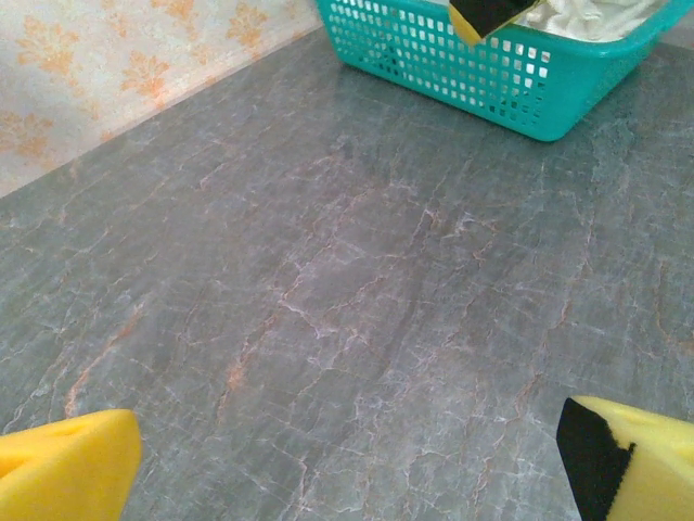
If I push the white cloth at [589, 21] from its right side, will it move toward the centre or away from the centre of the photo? Toward the centre
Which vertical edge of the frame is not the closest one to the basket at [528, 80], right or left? Left
